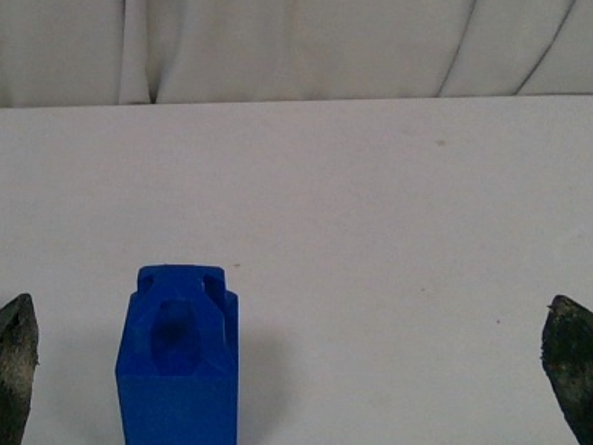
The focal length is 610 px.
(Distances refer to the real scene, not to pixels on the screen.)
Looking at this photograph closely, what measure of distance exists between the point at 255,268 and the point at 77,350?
12.3cm

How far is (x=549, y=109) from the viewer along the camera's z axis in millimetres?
623

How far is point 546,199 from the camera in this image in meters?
0.484

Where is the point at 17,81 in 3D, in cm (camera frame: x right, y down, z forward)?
(-26.3, -13.2, 54.1)

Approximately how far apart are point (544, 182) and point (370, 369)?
0.256 metres

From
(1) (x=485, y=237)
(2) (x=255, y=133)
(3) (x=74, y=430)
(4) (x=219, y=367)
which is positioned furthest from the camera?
(2) (x=255, y=133)

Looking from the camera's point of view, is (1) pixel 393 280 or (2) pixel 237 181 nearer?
(1) pixel 393 280

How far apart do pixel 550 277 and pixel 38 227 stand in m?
0.343

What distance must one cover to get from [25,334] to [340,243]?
340mm

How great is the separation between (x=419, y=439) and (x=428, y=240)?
0.533ft

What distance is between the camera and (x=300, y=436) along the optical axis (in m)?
0.296

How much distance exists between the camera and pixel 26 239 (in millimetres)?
400

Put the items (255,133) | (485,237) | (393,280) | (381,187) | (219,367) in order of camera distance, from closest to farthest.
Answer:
(219,367) → (393,280) → (485,237) → (381,187) → (255,133)

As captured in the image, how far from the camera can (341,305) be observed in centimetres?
37.2

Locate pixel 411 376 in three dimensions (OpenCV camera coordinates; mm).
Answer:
(59, 80, 332)

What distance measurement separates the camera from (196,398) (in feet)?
0.802

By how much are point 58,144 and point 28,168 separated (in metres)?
0.044

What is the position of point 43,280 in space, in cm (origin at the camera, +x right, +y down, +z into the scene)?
(-15.7, 3.6, 36.7)

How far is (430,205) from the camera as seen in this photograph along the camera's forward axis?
0.469 meters

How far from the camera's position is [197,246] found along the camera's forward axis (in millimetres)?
407

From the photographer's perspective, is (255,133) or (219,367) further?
(255,133)

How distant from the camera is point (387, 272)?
40.2 centimetres
